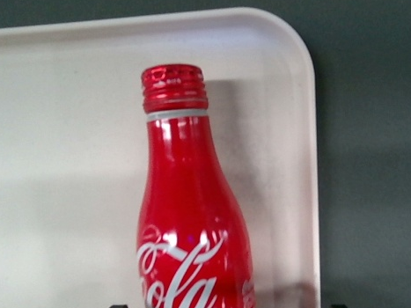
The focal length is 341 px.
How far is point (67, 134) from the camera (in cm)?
18.7
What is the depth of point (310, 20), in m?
0.174
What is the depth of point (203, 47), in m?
0.176
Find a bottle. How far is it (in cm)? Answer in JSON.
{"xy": [192, 274], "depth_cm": 13.7}
